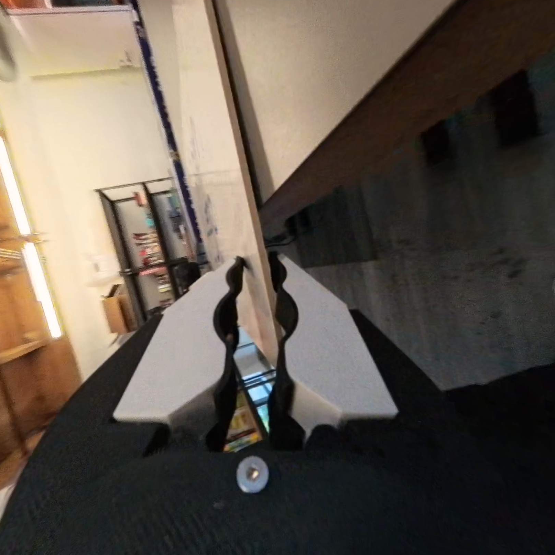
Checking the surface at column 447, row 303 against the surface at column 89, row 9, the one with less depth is the surface at column 447, row 303.
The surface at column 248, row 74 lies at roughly 0.10 metres from the camera.
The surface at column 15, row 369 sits 3.54 metres from the camera.
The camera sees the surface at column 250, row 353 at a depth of 4.74 metres.
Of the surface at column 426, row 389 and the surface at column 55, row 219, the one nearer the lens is the surface at column 426, row 389.
